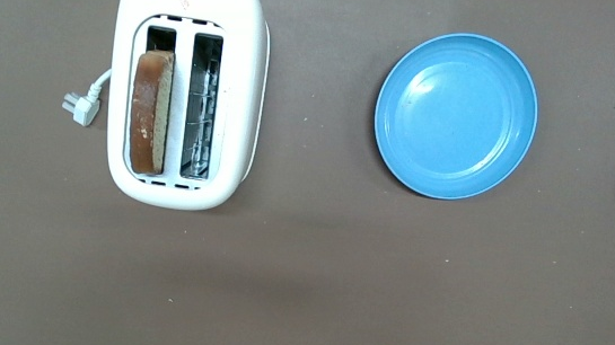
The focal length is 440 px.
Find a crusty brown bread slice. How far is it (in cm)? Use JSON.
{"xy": [154, 72], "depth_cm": 34.0}
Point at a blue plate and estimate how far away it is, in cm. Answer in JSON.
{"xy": [455, 123], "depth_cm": 54.4}
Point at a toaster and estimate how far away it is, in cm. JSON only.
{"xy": [192, 8], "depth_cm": 37.4}
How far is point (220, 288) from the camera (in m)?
0.597
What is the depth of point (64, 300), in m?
0.601
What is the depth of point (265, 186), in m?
0.569
